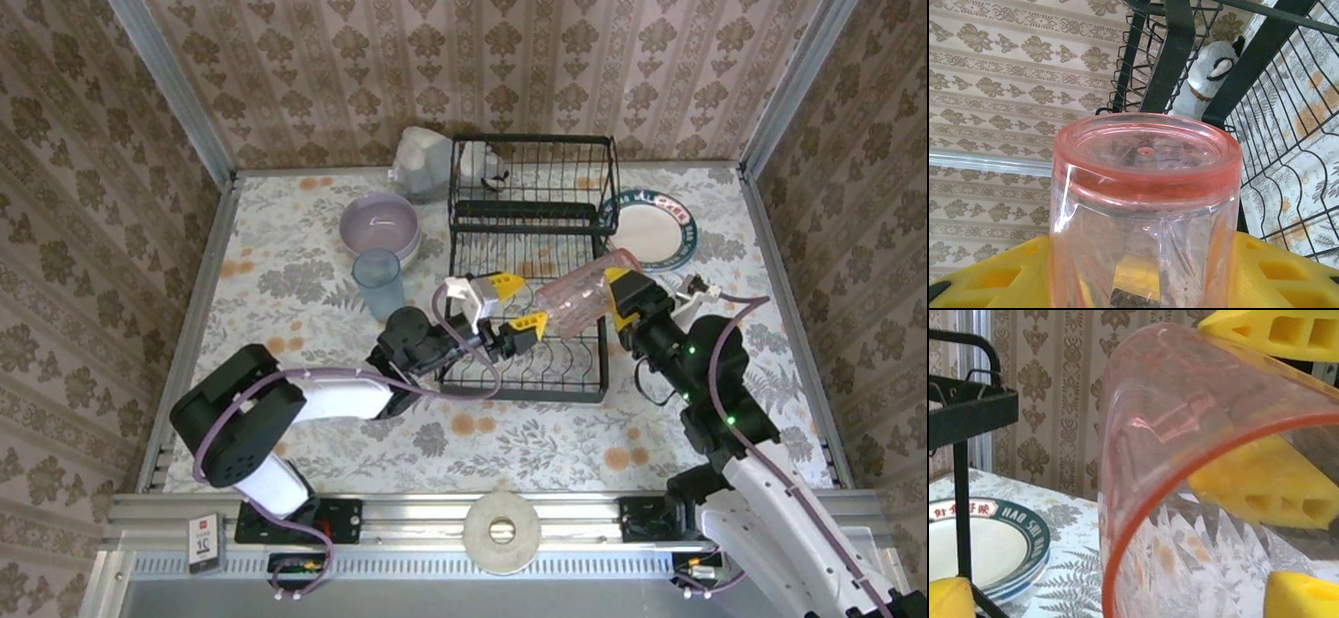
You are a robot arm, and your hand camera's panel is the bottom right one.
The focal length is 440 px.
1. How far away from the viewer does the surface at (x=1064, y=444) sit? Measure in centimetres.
approx. 74.8 cm
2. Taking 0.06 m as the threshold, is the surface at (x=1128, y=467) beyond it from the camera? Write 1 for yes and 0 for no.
1
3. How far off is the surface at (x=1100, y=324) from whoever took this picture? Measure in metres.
approx. 0.657 m
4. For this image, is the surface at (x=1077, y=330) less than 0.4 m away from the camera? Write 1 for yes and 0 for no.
0
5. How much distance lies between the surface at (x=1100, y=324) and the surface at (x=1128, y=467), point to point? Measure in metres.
approx. 0.595 m
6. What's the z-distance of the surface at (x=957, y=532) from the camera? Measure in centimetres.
approx. 29.4 cm
